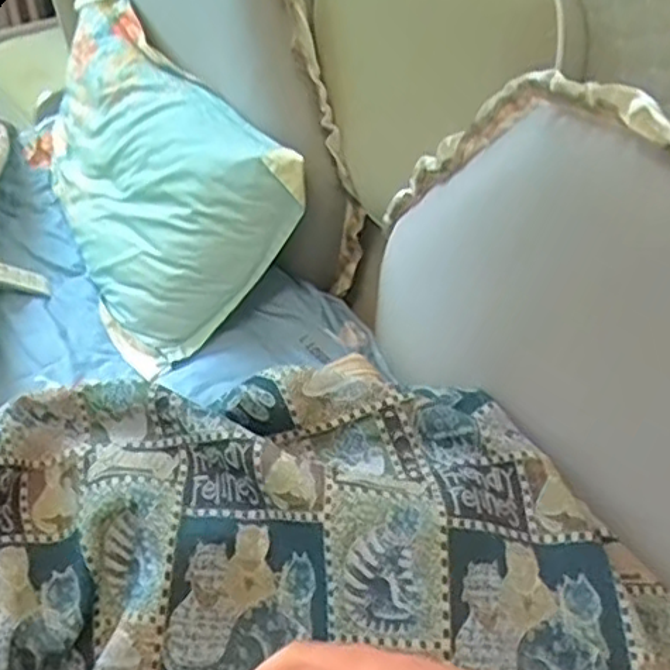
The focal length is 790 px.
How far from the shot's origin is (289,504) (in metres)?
0.797

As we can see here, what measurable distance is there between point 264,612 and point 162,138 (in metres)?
0.705

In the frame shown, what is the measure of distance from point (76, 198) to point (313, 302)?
18.06 inches

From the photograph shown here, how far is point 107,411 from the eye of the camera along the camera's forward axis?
0.901 meters

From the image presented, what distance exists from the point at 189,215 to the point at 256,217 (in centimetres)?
10.0

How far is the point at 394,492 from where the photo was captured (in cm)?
80.6

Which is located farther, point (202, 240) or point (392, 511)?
point (202, 240)

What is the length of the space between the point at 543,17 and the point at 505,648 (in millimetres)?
654

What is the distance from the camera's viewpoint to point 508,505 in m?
0.820

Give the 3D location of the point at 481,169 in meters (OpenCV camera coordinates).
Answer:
(0.155, -0.175, 0.832)

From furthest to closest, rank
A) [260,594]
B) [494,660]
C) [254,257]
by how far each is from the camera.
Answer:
[254,257]
[260,594]
[494,660]

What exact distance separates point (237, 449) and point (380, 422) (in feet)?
0.548

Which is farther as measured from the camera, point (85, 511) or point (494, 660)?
point (85, 511)

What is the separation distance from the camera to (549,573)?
77.9 centimetres

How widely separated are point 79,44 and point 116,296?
1.657 ft

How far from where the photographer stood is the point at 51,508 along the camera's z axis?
2.879 ft

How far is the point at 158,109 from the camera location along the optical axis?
3.908 feet

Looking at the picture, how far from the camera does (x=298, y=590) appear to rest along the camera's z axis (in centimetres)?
79.7

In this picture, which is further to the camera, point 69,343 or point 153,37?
point 153,37

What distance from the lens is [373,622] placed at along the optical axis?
29.56 inches

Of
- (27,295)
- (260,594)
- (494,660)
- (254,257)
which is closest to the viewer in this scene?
(494,660)

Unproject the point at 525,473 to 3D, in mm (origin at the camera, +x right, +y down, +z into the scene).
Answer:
(200, 145, 832)

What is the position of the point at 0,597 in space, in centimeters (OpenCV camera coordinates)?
(-33.0, 25.9, 77.9)
